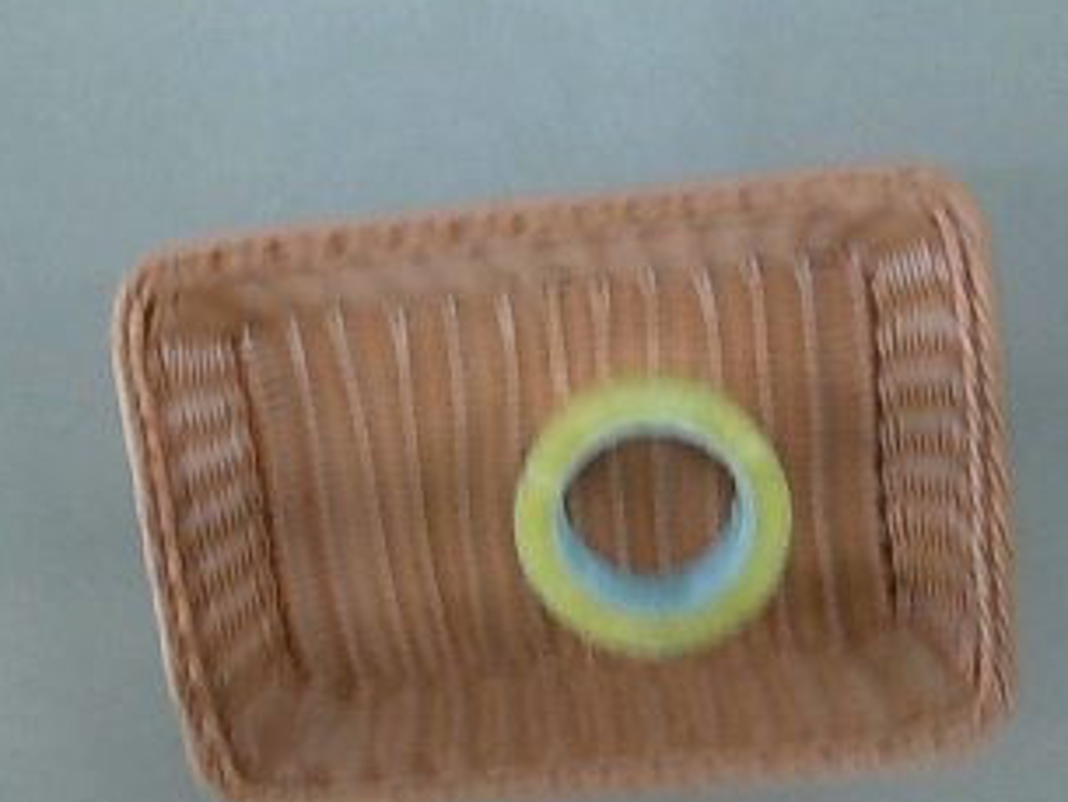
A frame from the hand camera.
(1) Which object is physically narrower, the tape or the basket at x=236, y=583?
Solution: tape
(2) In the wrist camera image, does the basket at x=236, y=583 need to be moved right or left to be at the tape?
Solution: right
